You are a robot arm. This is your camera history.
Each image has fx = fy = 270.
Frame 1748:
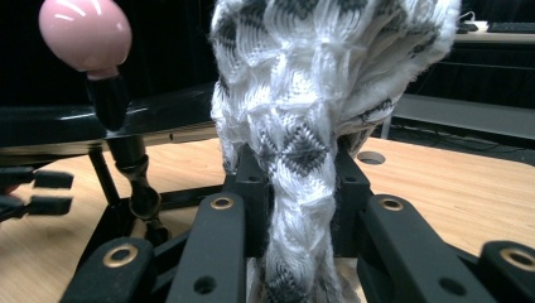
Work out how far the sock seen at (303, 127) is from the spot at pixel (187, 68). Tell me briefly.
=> 157.6 cm
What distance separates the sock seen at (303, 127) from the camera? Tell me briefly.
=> Roughly 7.2 cm from the viewpoint.
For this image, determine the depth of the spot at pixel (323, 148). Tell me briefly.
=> 7.3 cm or so.
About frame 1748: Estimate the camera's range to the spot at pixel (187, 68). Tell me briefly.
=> That's 151.3 cm.
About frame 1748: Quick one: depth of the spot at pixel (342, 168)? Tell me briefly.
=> Close to 8.7 cm.
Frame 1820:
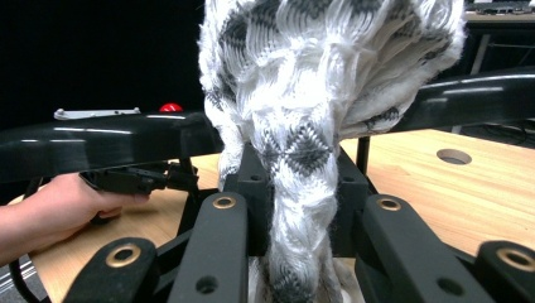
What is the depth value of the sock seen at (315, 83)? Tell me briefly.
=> 7.2 cm, roughly.
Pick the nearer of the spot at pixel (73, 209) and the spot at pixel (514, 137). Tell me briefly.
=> Going with the spot at pixel (73, 209).
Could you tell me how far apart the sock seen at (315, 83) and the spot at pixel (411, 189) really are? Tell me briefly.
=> Estimated: 37.5 cm.
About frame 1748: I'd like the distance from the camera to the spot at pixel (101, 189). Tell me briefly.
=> Somewhere near 44.7 cm.
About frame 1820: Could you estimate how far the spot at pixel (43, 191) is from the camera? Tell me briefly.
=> Depth: 31.9 cm.
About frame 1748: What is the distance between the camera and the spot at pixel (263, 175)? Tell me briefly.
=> Roughly 8.1 cm from the viewpoint.
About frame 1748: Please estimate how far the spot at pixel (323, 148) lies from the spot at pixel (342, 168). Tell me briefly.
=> The distance is about 1.8 cm.
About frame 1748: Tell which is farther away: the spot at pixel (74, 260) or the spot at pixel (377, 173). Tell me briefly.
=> The spot at pixel (377, 173), it's more distant.
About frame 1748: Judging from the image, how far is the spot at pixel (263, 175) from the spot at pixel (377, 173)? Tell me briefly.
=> My estimate is 41.0 cm.
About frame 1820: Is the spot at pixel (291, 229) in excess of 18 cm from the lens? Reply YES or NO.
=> NO
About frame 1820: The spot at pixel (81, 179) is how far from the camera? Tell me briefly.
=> 31.7 cm.
